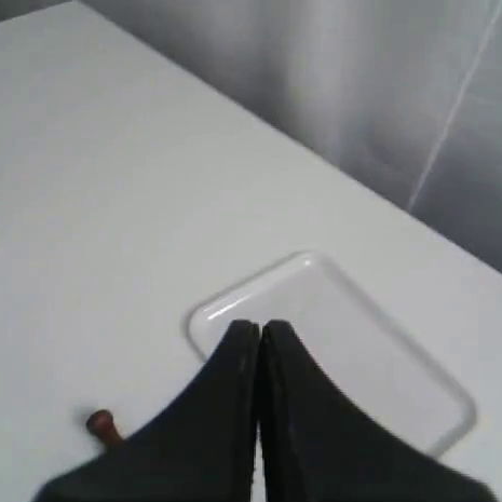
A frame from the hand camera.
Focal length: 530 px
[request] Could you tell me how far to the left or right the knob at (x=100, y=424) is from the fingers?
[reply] 13 centimetres to the left.
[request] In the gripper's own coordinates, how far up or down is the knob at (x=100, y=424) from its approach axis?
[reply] 24 centimetres down.
